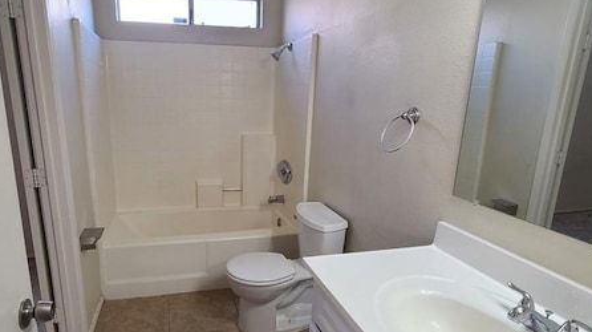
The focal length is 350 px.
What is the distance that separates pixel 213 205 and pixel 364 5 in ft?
6.50

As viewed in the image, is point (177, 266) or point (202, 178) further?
point (202, 178)

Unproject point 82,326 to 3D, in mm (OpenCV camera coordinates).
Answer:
(-1125, 844, 1654)

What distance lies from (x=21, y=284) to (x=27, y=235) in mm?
2381

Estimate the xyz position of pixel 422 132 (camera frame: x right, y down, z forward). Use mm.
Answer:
(477, -126, 1453)

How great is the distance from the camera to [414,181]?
1490mm

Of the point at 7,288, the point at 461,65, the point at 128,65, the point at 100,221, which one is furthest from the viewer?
the point at 128,65

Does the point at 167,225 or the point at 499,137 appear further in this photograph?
the point at 167,225

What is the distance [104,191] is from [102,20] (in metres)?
1.32

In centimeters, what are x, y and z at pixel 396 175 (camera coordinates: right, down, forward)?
(42, 5, 159)

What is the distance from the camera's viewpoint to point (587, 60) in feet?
3.24

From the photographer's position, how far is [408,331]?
0.94 meters

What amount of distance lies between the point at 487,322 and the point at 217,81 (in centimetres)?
254

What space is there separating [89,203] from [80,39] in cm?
95

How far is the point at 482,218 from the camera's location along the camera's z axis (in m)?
1.22

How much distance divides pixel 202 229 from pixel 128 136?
1.00 m

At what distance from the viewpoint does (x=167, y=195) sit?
2.94 m

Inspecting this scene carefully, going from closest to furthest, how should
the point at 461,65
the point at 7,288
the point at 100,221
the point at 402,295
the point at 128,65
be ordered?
the point at 7,288 < the point at 402,295 < the point at 461,65 < the point at 100,221 < the point at 128,65

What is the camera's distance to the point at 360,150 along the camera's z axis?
185 cm

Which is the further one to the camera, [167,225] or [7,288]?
[167,225]

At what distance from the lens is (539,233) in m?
1.06

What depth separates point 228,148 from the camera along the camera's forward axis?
306cm

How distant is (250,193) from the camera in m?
3.10
